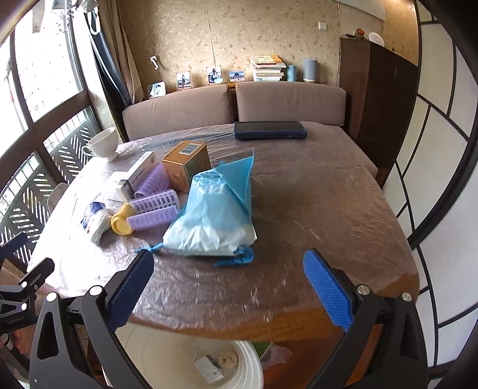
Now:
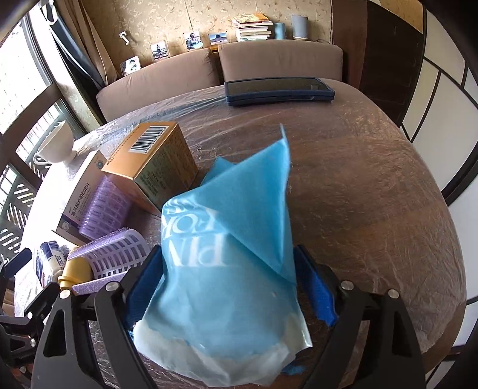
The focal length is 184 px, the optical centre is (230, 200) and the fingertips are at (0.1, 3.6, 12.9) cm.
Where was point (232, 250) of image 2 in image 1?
[226, 190]
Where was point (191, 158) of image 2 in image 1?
[209, 164]
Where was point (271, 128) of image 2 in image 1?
[258, 154]
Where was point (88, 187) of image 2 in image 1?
[144, 170]
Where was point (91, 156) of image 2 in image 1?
[148, 154]
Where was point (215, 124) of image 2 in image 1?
[225, 149]
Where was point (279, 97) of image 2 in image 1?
[267, 135]
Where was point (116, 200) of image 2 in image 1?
[163, 179]
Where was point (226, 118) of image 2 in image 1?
[232, 146]
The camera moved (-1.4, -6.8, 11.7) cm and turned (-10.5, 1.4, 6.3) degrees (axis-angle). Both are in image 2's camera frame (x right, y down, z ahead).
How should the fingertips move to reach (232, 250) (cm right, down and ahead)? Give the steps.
In image 1: (226, 190)
Lens distortion: small
Corrected for the turn = (226, 190) rotated by (10.5, -1.4, -6.3) degrees = (218, 156)
Parallax in y = 156 - 250 = -94 px
Pixels from centre = 156 - 200 = -44 px
Depth = (focal length × move down - pixels from centre × move ahead) / parallax = (184 × (-6.8) - (-44) × 11.7) / (-94) = (-1251.2 - (-514.8)) / (-94) = -736.4 / (-94) = 7.8 cm
Right of the camera = (x - centre x) × depth / focal length = (232 - 230) × 7.8 / 184 = 0.1 cm
Down from the camera = (y - centre y) × depth / focal length = (250 - 200) × 7.8 / 184 = 2.1 cm
From the fingertips = (right, down, depth) - fingertips = (0.1, 2.1, 7.8) - (0.1, 3.6, 12.9) = (0.0, -1.5, -5.1) cm
Between the fingers? no
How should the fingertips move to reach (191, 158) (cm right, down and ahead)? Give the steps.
In image 1: (209, 164)
Lens distortion: small
Corrected for the turn = (209, 164) rotated by (10.5, -1.4, -6.3) degrees = (197, 130)
Parallax in y = 130 - 158 = -28 px
Pixels from centre = 130 - 200 = -70 px
Depth = (focal length × move down - pixels from centre × move ahead) / parallax = (184 × (-6.8) - (-70) × 11.7) / (-28) = (-1251.2 - (-819)) / (-28) = -432.2 / (-28) = 15.4 cm
Right of the camera ≈ -3.4 cm
Down from the camera ≈ -3.7 cm
From the fingertips = (right, down, depth) - fingertips = (-3.4, -3.7, 15.4) - (0.1, 3.6, 12.9) = (-3.5, -7.3, 2.5) cm
Between the fingers? no
